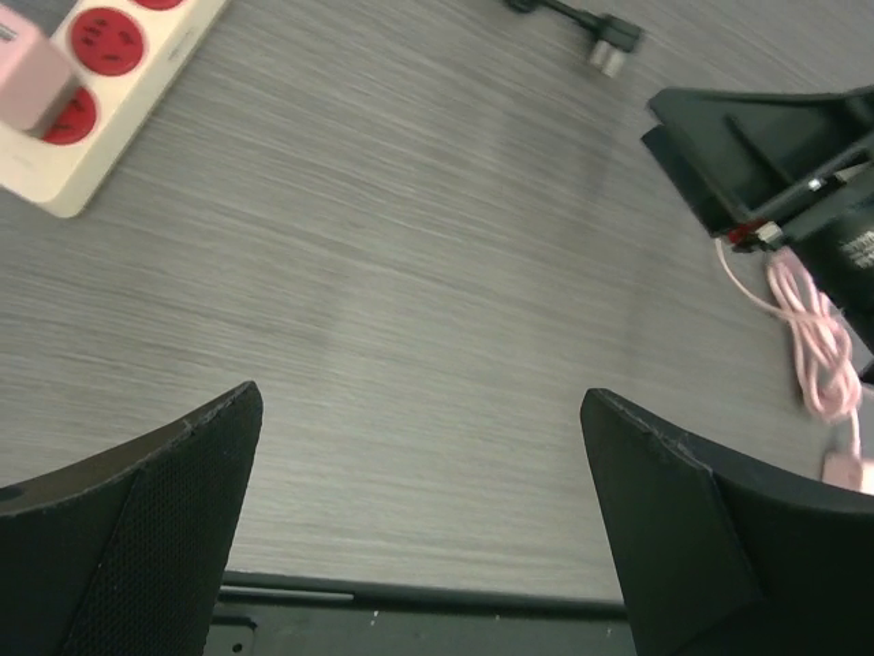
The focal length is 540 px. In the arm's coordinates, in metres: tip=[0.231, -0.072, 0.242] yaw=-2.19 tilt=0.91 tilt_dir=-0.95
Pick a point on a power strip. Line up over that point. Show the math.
Power strip: at (129, 47)
Going straight down, the gripper lands at: (296, 346)
Offset right in the picture ~ -0.094 m
Offset up in the picture ~ 0.164 m
Picture right, in the arm's axes = (cos(yaw), sin(yaw)) = (cos(-2.19), sin(-2.19)) = (-0.580, -0.814)
Picture up, in the arm's axes = (-sin(yaw), cos(yaw)) = (0.814, -0.580)
Move = offset right * picture right + offset up * picture up = -0.094 * (-0.580, -0.814) + 0.164 * (0.814, -0.580) = (0.188, -0.019) m
New position = tip + move = (0.231, -0.072) + (0.188, -0.019) = (0.419, -0.091) m
Length of the move = sqrt(0.188**2 + (-0.019)**2) = 0.189 m
Already lined up (within 0.02 m)? 0.189 >= 0.02, so no
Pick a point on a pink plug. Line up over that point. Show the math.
Pink plug: at (37, 78)
Going straight down, the gripper lands at: (296, 346)
Offset right in the picture ~ -0.127 m
Offset up in the picture ~ 0.130 m
Picture right, in the arm's axes = (cos(yaw), sin(yaw)) = (cos(-2.19), sin(-2.19)) = (-0.580, -0.814)
Picture up, in the arm's axes = (-sin(yaw), cos(yaw)) = (0.814, -0.580)
Move = offset right * picture right + offset up * picture up = -0.127 * (-0.580, -0.814) + 0.130 * (0.814, -0.580) = (0.179, 0.028) m
New position = tip + move = (0.231, -0.072) + (0.179, 0.028) = (0.410, -0.044) m
Length of the move = sqrt(0.179**2 + 0.028**2) = 0.181 m
Already lined up (within 0.02 m)? 0.181 >= 0.02, so no
